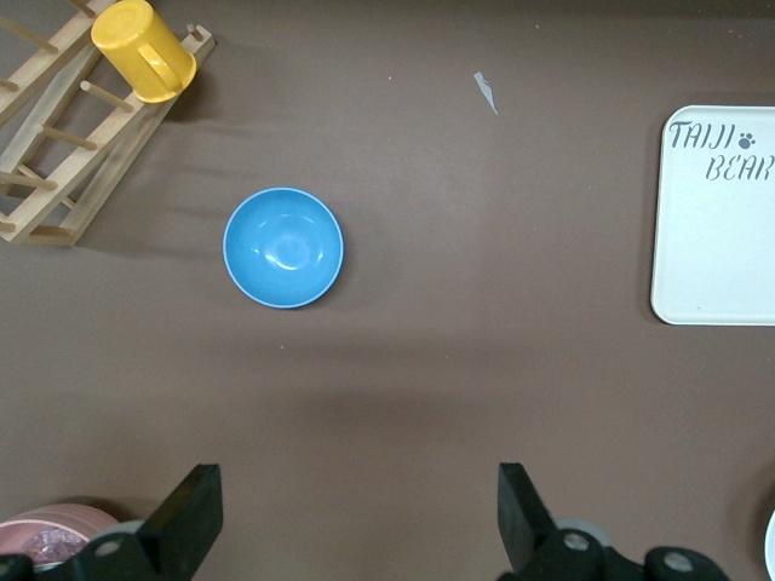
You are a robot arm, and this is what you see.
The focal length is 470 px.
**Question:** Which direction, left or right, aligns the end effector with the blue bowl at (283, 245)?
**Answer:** left

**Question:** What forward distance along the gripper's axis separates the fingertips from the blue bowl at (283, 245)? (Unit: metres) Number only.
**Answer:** 0.406

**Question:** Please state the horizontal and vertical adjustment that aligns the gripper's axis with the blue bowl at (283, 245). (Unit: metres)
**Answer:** left: 0.119, then up: 0.088

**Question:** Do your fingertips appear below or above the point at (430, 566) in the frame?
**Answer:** above

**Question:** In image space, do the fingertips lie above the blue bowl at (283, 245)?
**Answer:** no

